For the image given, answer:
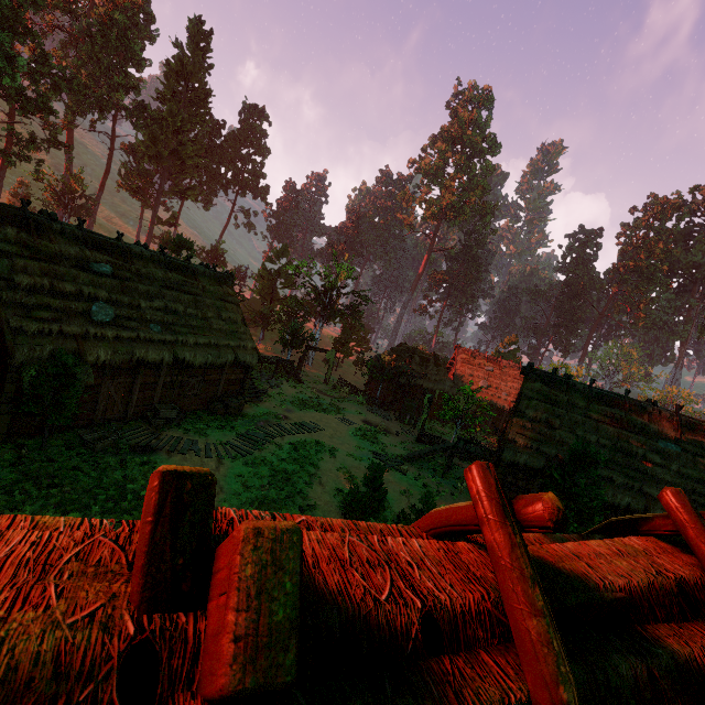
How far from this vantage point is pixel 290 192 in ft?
226

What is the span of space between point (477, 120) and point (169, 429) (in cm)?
7493

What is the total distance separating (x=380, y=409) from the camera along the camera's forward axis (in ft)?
105

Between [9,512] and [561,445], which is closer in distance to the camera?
[9,512]

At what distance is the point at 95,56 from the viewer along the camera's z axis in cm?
4134

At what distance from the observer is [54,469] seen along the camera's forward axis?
37.9ft

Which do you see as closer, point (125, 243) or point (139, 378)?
point (139, 378)

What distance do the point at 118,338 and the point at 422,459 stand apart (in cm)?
1798

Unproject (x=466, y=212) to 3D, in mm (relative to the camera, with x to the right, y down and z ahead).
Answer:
(19821, -24417, 61281)

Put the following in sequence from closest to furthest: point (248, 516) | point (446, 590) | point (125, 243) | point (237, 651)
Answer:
point (237, 651)
point (446, 590)
point (248, 516)
point (125, 243)

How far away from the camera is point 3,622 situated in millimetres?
792

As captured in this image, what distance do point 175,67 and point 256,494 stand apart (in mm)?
56566

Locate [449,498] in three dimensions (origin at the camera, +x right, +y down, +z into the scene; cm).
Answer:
(527, 789, 1906)

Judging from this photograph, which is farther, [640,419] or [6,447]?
[640,419]

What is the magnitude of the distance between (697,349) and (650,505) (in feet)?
292

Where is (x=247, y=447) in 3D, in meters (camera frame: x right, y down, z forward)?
(-5.20, 4.71, 17.44)

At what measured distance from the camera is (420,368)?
35.2 metres

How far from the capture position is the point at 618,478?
1631 cm

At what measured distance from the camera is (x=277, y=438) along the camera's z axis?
771 inches

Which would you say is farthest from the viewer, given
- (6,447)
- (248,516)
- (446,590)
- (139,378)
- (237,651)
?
(139,378)

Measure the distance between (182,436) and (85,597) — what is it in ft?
57.8

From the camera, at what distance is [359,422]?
88.8 ft

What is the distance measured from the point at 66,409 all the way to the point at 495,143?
7487 centimetres
